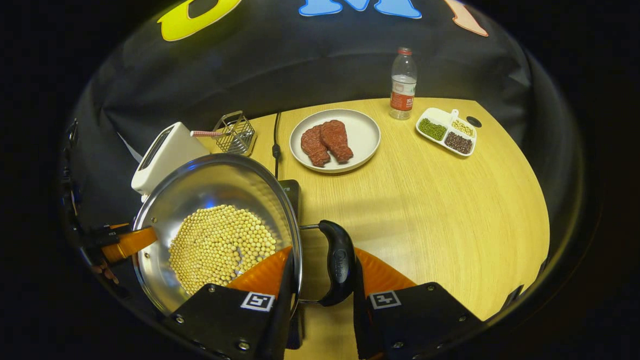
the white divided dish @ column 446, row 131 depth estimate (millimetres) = 339
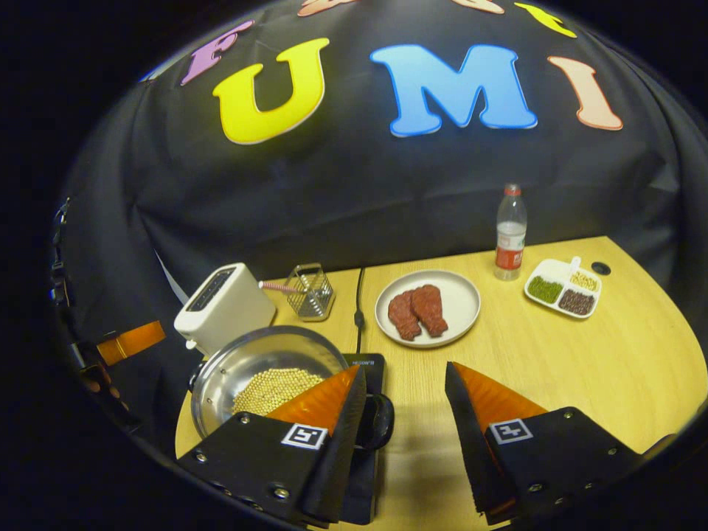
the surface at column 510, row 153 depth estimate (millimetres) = 395
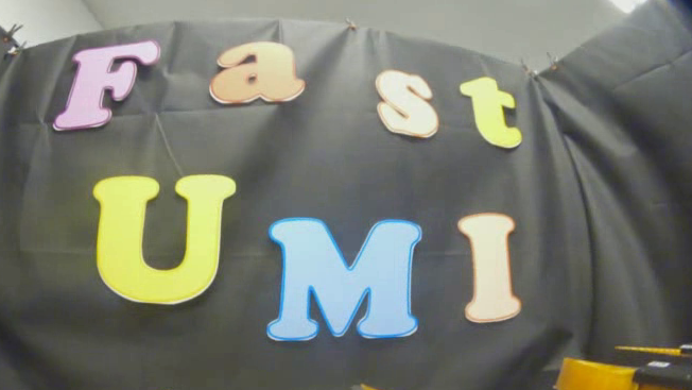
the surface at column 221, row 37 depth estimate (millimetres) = 784
